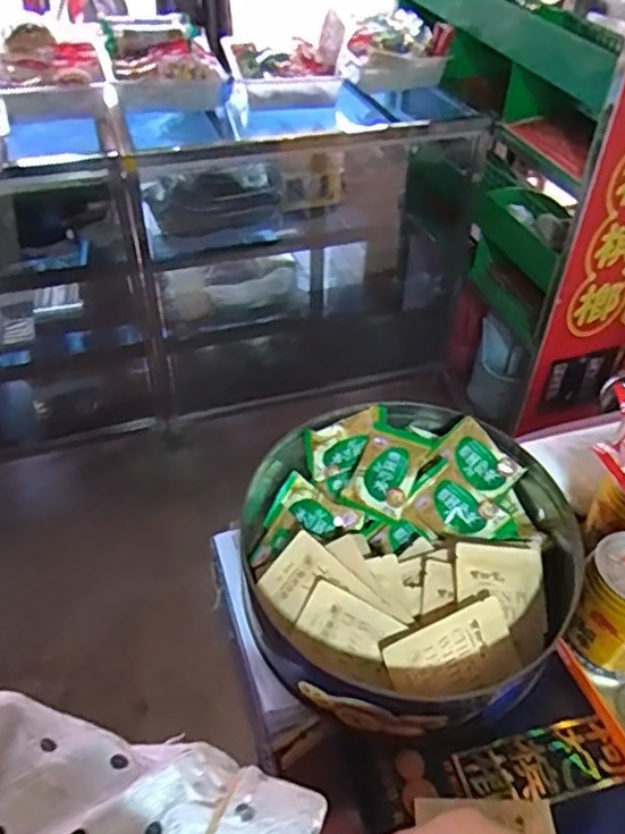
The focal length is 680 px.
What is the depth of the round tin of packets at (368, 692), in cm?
47.1
